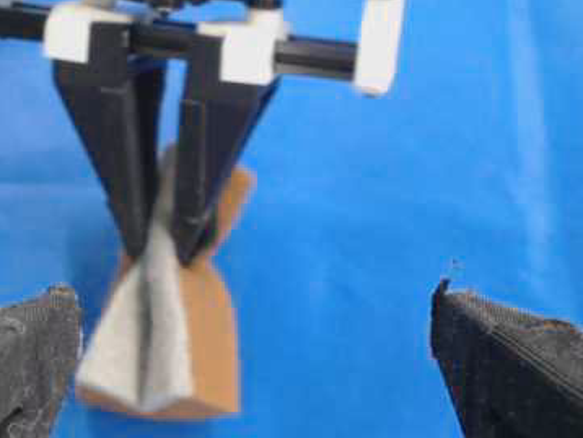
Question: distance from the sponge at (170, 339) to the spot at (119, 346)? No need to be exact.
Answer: 2 cm

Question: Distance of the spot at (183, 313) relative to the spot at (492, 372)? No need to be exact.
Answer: 21 cm

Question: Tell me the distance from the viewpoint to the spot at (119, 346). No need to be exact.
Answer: 33 cm

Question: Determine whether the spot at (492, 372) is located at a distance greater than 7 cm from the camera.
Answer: Yes

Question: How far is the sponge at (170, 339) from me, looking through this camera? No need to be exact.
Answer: 33 cm

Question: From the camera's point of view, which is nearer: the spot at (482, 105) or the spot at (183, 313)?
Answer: The spot at (183, 313)

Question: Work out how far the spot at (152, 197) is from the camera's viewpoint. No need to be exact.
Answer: 35 cm

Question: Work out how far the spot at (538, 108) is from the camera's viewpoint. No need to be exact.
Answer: 44 cm

